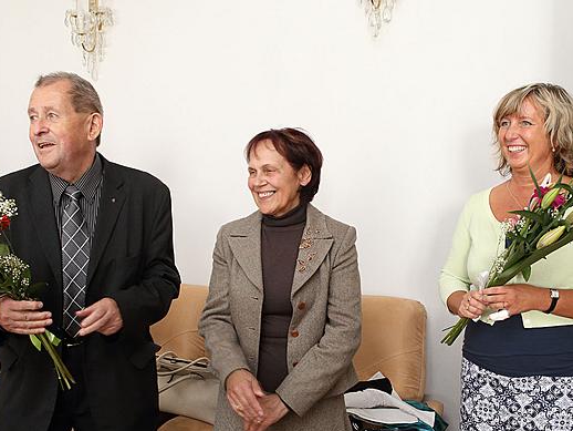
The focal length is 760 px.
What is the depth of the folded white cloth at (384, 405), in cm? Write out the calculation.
Opposite edges: (343, 400), (435, 416)
Real span ≈ 35.7 cm
Apparent span = √((435 - 343)² + (416 - 400)²) = 93 px
Depth = focal length · real span / apparent span = 760 · 35.7 / 93 = 291.7 cm
